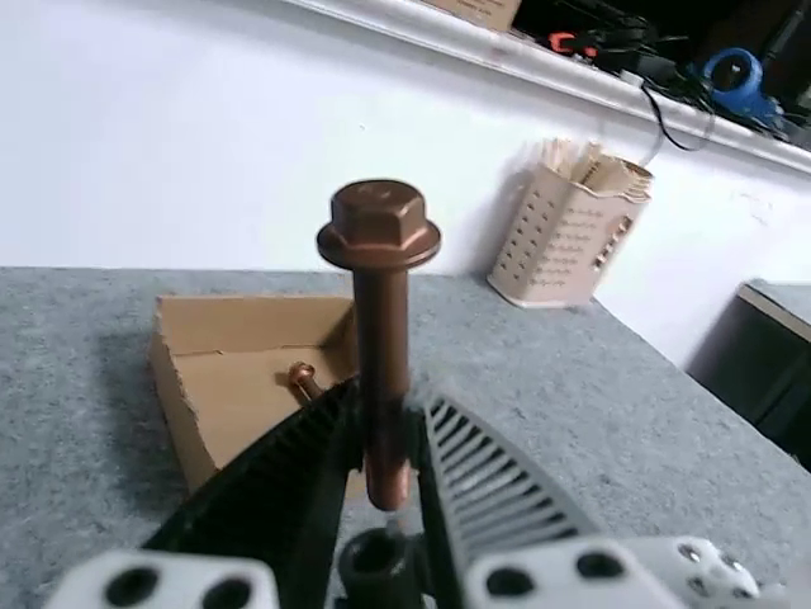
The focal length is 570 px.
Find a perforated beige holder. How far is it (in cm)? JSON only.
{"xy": [567, 235], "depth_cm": 64.8}
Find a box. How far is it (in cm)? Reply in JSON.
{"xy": [223, 352], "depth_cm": 42.9}
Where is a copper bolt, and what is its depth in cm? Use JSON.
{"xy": [378, 235], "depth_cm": 9.3}
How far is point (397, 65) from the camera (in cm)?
51.0
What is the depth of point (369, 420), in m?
0.116
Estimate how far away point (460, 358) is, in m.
0.544
